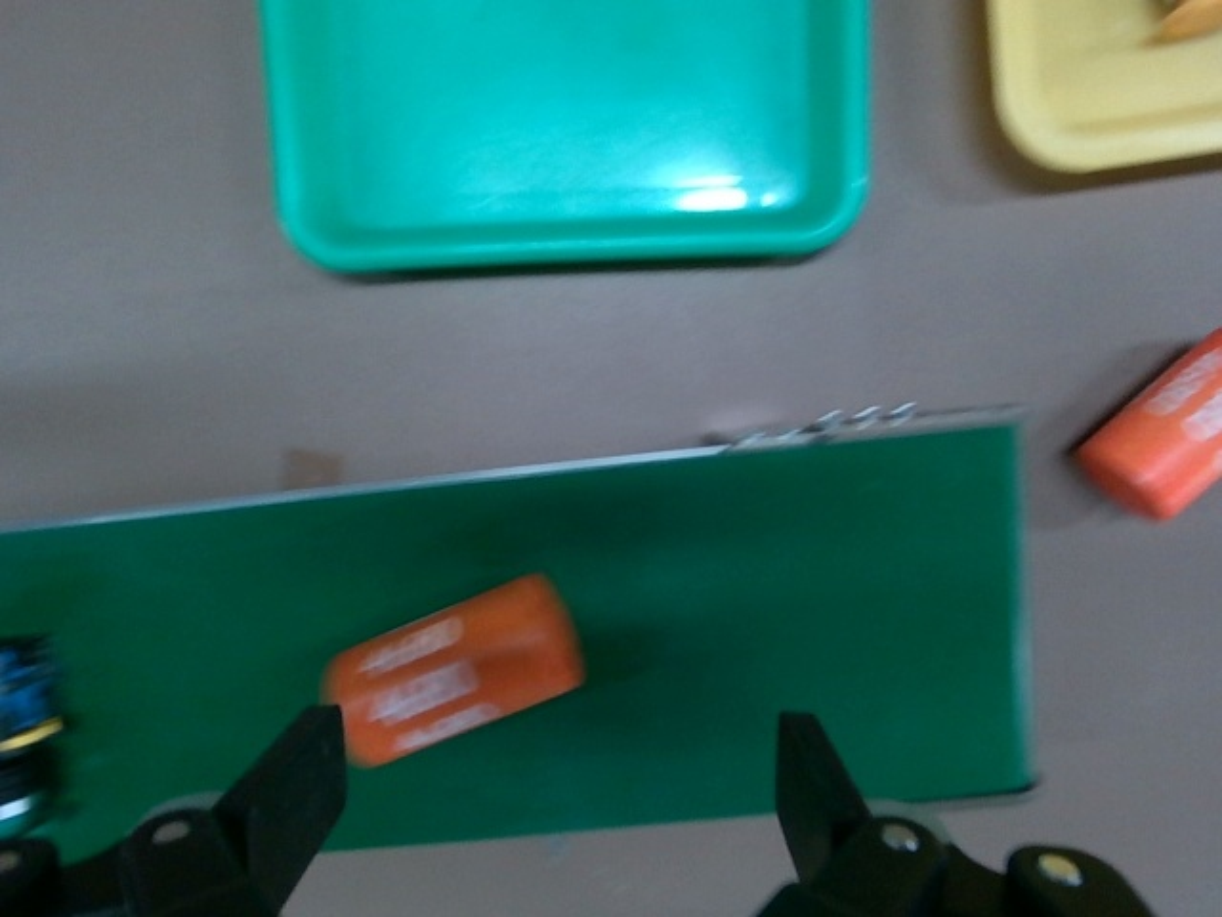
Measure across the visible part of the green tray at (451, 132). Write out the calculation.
Actual size ~ 25.1 cm
Edge pixels: (272, 135), (865, 135)
Size in the image = 865 - 272 = 593 px
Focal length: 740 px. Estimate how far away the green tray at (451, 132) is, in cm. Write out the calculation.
Depth = focal length * actual size / size in the image = 740 * 25.1 / 593 = 31.3 cm
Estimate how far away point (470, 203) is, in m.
0.336
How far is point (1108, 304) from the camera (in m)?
0.338
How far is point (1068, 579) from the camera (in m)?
0.354
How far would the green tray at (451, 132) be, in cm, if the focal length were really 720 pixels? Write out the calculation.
Depth = focal length * actual size / size in the image = 720 * 25.1 / 593 = 30.5 cm
